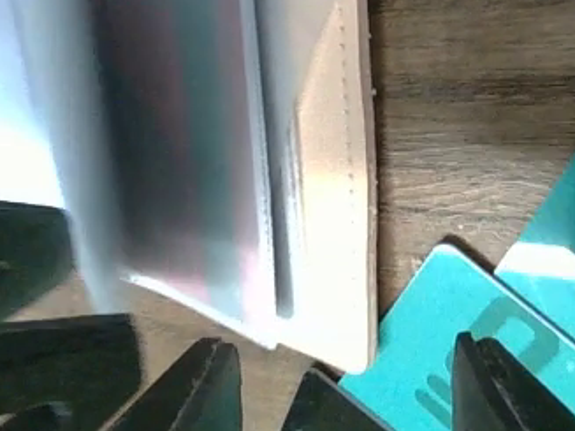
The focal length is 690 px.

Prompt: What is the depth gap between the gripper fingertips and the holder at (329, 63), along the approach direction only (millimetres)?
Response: About 43 mm along the axis.

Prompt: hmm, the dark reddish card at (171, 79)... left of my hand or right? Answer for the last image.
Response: Should be left.

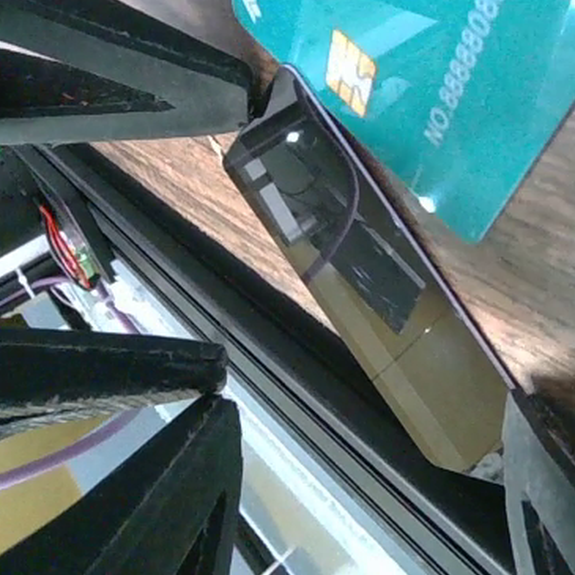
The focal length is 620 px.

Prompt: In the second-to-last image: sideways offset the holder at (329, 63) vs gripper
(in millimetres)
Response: Just about 3 mm left.

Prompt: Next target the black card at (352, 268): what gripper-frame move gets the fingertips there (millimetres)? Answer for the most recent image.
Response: Move the gripper 4 mm left, 12 mm up and 28 mm forward.

